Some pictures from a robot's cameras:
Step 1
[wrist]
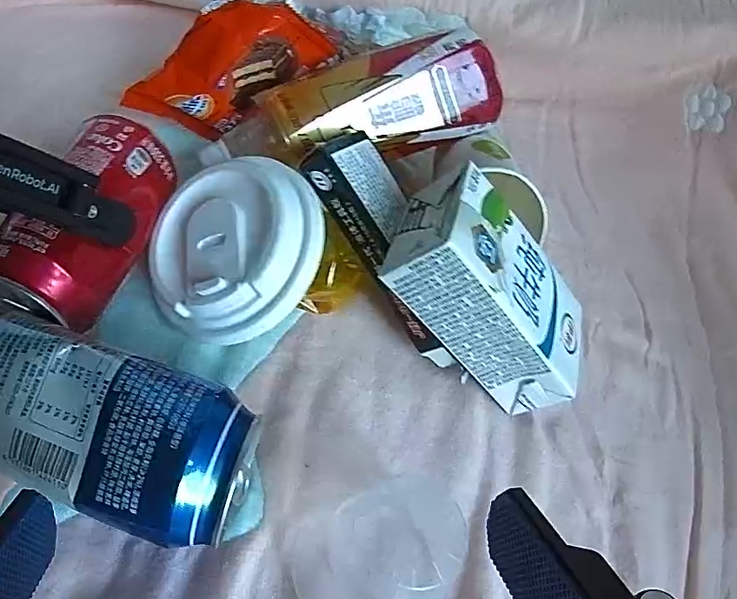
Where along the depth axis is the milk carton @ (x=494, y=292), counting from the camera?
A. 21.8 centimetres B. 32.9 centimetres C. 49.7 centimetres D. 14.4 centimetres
A
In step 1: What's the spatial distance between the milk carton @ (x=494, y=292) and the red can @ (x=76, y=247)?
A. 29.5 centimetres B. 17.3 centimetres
B
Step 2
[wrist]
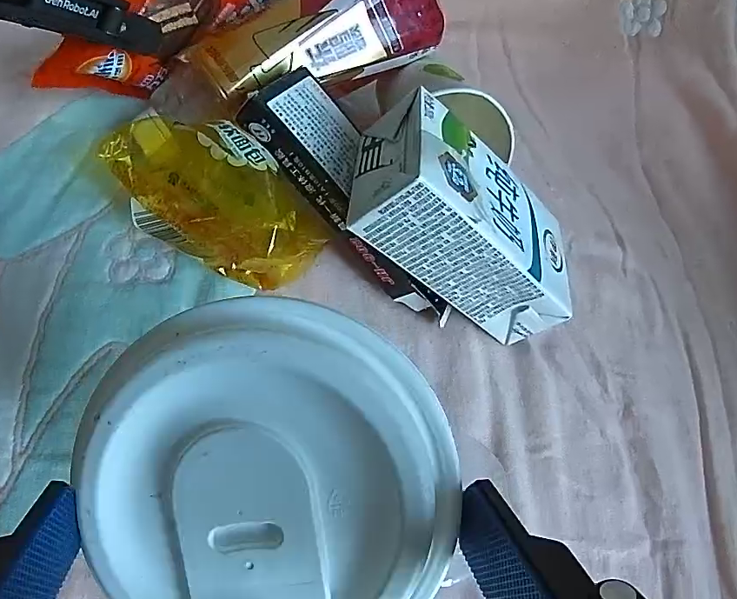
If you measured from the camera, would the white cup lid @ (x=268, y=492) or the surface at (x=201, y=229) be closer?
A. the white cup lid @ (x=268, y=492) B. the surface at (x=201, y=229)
A
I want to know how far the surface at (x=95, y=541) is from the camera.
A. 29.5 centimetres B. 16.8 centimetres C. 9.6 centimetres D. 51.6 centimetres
C
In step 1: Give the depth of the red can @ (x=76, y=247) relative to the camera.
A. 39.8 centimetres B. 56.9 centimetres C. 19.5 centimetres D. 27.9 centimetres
C
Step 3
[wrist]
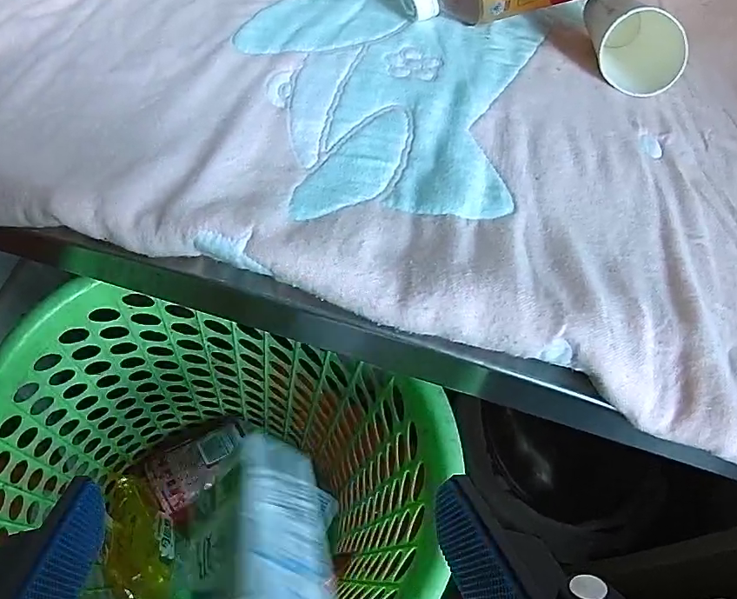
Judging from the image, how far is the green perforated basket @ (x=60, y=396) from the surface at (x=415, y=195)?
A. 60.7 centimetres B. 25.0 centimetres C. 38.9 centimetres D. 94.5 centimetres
B
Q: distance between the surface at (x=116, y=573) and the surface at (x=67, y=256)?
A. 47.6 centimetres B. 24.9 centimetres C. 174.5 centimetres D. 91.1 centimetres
B
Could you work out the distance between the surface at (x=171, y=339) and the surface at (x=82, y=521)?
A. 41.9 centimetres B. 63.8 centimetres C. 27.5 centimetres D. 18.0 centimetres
C
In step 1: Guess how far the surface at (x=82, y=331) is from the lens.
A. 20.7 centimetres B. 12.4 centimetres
A
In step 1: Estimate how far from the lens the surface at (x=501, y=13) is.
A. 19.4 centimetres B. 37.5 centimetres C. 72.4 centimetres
B
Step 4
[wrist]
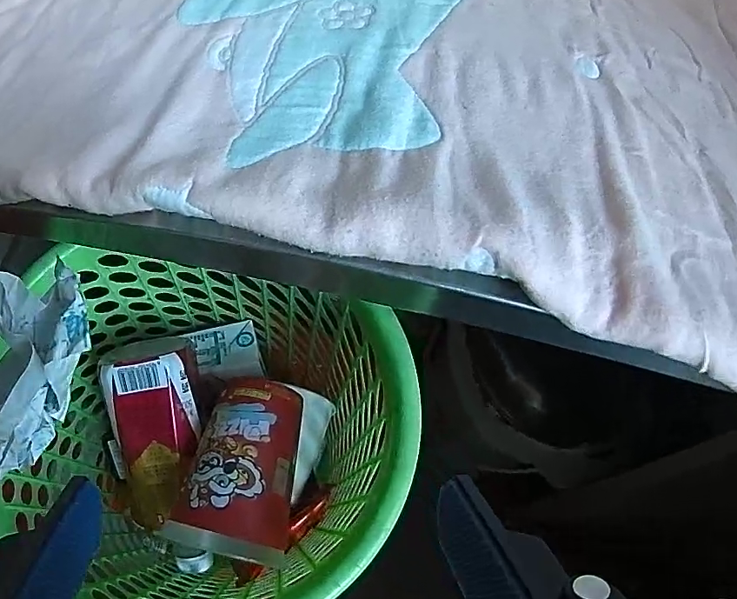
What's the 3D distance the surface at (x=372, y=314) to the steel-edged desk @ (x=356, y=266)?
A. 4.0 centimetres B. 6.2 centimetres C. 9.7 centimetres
B
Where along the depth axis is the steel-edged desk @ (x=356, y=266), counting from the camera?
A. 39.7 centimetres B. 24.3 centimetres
B
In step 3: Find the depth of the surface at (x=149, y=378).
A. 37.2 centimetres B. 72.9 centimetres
A
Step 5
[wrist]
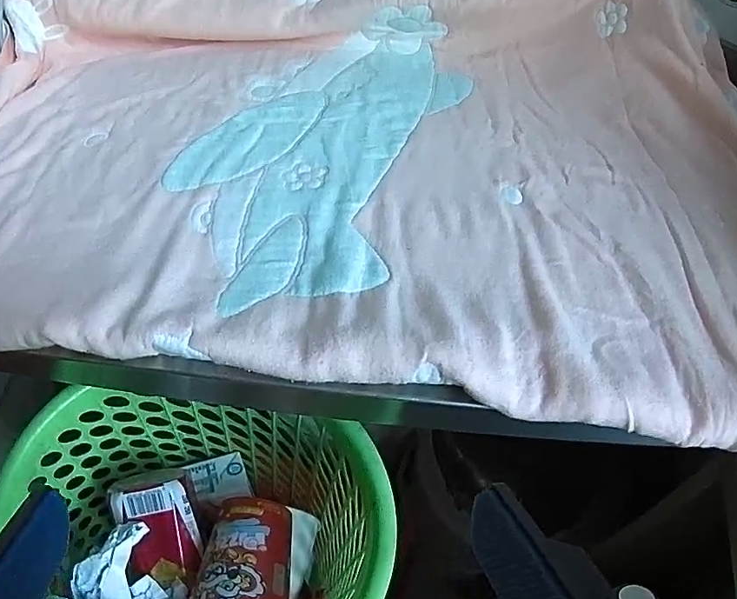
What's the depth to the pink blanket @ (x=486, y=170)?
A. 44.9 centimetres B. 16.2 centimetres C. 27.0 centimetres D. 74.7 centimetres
A
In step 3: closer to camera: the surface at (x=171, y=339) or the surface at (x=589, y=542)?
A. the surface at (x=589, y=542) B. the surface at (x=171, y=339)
B
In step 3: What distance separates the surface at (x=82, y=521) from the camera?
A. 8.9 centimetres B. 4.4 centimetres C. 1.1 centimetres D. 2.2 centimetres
A
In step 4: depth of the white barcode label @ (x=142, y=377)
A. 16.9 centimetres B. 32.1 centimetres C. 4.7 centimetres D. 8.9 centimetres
B
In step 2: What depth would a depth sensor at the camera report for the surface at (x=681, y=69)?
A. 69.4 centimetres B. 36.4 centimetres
B
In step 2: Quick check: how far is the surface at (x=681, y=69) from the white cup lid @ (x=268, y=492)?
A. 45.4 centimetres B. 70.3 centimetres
A
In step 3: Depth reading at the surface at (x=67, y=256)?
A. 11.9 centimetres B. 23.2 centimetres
B
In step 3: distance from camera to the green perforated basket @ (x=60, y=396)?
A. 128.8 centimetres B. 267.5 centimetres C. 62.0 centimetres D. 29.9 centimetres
D
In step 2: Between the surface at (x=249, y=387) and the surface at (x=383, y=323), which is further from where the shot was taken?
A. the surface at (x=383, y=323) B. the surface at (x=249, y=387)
A
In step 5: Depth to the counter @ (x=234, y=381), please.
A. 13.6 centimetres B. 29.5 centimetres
B
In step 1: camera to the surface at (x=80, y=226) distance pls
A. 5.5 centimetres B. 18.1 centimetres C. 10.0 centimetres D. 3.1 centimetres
B
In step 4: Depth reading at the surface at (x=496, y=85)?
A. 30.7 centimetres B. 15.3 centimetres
A
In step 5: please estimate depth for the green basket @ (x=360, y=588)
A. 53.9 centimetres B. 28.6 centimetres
B
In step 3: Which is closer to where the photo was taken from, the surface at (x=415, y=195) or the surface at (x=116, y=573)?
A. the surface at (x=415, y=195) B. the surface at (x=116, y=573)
A
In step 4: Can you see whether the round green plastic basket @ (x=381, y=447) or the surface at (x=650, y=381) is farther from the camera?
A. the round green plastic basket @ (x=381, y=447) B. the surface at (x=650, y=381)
B
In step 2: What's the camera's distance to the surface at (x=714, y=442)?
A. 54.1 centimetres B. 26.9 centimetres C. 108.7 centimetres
B
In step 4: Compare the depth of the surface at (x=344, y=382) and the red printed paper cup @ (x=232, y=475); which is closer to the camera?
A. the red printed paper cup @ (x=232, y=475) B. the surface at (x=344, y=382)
A
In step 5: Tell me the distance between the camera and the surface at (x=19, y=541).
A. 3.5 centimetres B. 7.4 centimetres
B
